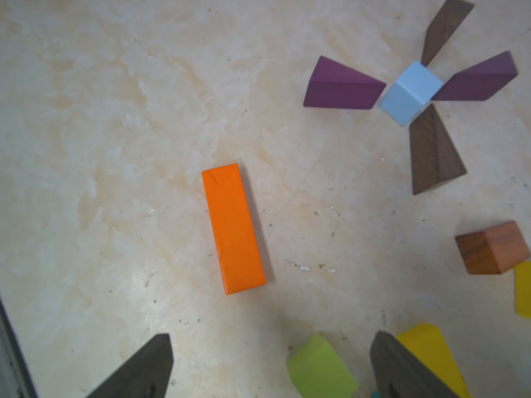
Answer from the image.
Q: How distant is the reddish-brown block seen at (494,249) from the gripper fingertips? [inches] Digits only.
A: 6.8
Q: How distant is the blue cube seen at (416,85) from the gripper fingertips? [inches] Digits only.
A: 8.0
